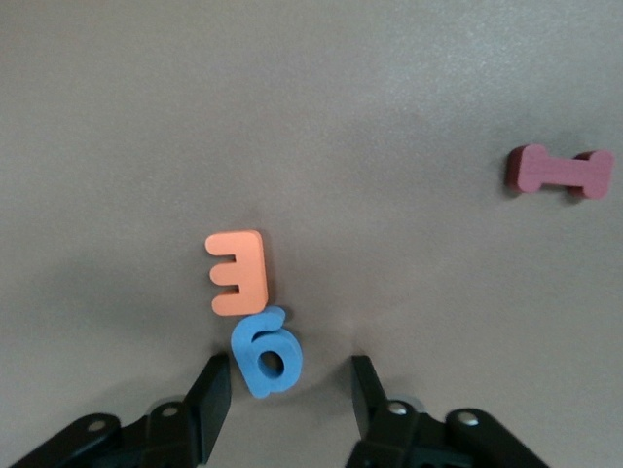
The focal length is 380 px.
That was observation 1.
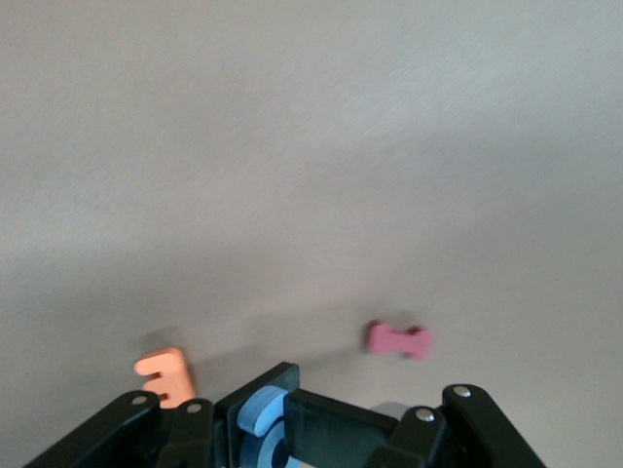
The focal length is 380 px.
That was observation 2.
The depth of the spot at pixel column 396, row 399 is 8.2 inches.
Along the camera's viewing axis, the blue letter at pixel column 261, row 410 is 4.7 inches out.
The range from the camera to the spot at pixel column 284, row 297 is 7.7 inches.
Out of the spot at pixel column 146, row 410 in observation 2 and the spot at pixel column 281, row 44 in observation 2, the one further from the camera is the spot at pixel column 281, row 44 in observation 2.
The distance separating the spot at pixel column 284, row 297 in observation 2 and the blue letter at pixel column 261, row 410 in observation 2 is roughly 3.1 inches.
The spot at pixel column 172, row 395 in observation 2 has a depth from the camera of 7.3 inches.
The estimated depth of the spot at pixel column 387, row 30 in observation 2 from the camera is 7.3 inches.
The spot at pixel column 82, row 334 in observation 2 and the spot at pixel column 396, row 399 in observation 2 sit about 6.6 inches from each other.
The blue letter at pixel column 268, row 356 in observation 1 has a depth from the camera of 6.0 inches.
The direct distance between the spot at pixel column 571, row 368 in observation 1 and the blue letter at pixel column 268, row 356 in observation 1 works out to 4.8 inches.
